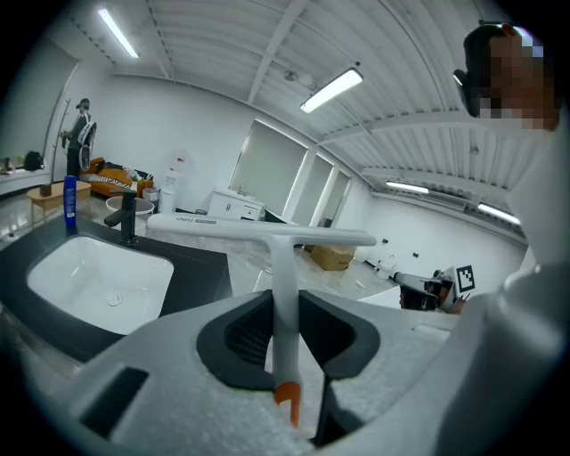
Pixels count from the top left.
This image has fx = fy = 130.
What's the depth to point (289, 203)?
11.9 ft
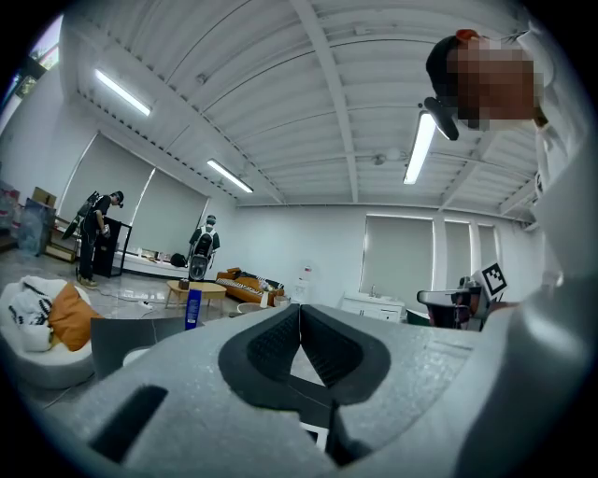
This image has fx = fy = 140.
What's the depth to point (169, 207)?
9.4 ft
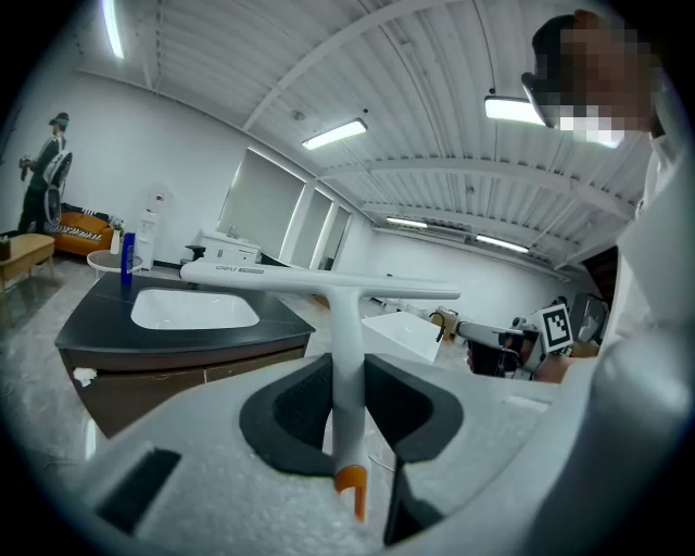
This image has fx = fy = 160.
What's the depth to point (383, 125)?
5.6 ft
